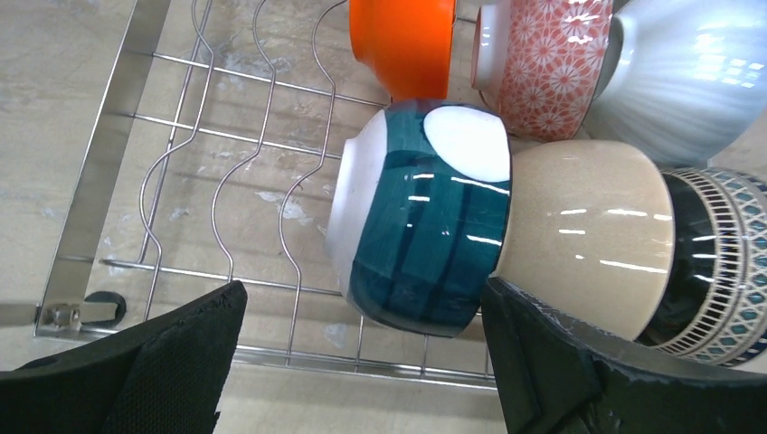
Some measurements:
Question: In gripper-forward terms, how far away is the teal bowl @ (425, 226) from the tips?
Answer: That'd be 0.4 inches.

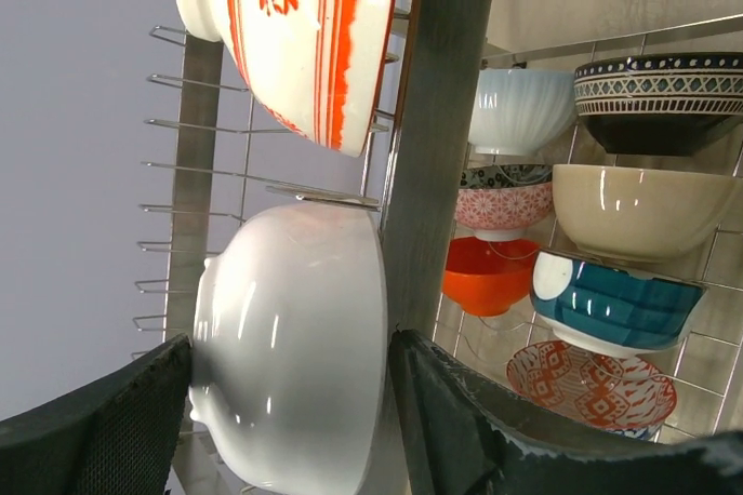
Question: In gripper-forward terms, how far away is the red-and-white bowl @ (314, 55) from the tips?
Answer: That'd be 1.3 inches.

